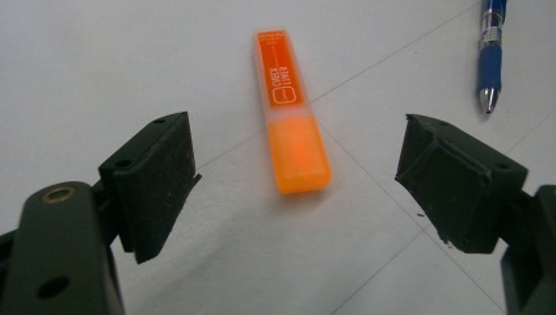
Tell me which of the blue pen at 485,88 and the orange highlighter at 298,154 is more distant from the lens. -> blue pen
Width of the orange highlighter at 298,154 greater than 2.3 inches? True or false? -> False
